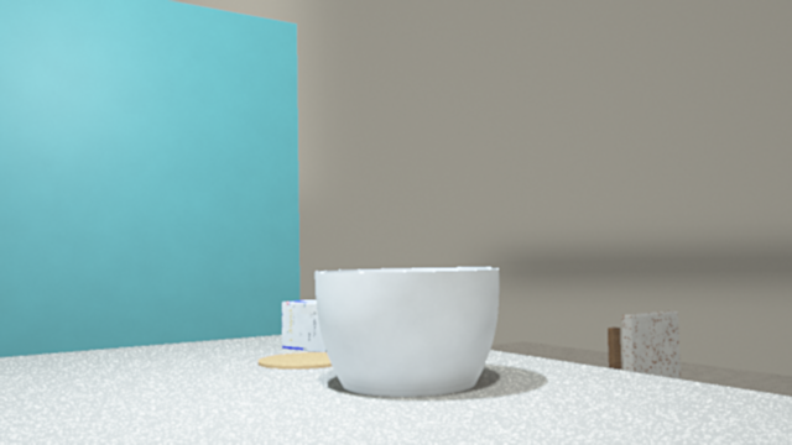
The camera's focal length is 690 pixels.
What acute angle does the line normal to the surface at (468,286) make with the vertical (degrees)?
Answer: 89°.
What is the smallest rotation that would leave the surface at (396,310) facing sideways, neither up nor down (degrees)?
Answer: 5°.
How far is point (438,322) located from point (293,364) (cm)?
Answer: 23.5 cm.
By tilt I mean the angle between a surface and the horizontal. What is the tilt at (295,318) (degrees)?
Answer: 90°.
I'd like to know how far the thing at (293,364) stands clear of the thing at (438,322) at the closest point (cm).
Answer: 6.2 cm.
